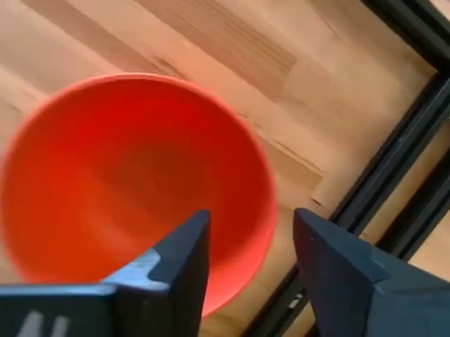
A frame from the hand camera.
How far does the red bowl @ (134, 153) sit to either side of the jaws?
Options: right by 3 inches | left by 3 inches
left by 3 inches

What's the distance to the red bowl from the camera position?
Options: 6 inches | 4 inches | 13 inches | 9 inches
9 inches

